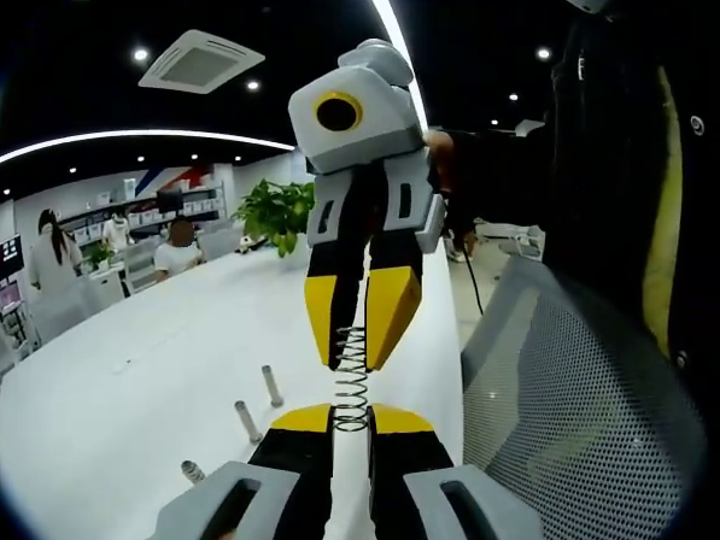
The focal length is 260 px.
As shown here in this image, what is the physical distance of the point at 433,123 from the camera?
455.1cm

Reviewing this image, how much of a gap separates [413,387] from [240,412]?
20.7cm

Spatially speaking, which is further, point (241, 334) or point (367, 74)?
point (241, 334)

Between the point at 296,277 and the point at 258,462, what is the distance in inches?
30.10

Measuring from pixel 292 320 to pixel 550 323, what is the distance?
0.46 metres

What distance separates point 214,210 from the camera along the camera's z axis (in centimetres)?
555.4

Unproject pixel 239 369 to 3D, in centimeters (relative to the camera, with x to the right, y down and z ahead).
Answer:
(-18.9, 15.3, 34.4)

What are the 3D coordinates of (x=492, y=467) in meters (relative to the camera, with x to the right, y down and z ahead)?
(0.125, 0.179, 0.159)

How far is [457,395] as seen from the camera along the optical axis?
268mm

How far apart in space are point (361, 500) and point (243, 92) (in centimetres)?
448.9

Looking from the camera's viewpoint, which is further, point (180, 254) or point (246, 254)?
point (180, 254)

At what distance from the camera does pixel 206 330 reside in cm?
47.2

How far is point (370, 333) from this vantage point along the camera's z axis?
0.11 metres

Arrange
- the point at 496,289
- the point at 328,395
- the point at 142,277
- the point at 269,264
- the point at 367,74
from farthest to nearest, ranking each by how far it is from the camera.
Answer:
the point at 142,277
the point at 269,264
the point at 496,289
the point at 328,395
the point at 367,74

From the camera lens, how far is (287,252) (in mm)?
854

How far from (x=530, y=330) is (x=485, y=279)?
10.298 ft

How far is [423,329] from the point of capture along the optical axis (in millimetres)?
433

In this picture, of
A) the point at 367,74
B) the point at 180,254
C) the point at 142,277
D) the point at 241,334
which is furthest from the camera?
the point at 142,277

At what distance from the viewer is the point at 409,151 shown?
5.90 inches

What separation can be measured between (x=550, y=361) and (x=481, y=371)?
118 millimetres

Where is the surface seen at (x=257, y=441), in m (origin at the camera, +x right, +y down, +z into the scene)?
(-0.112, 0.184, 0.214)

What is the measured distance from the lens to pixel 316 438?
0.233 feet

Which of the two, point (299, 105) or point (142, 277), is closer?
point (299, 105)
